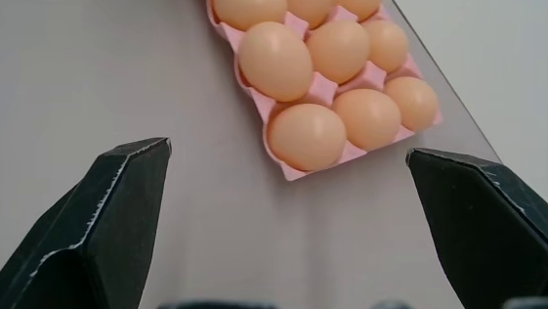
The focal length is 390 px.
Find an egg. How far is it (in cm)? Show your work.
Location: (307, 131)
Opposite edges: (267, 137), (346, 137)
Size in pixels = 346 - 267 = 79 px
Real size ≈ 4.4 cm
Depth = focal length * real size / size in pixels = 390 * 4.4 / 79 = 21.7 cm
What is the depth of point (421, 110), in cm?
25.2
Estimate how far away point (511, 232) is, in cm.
6.5
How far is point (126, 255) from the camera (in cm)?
7.0
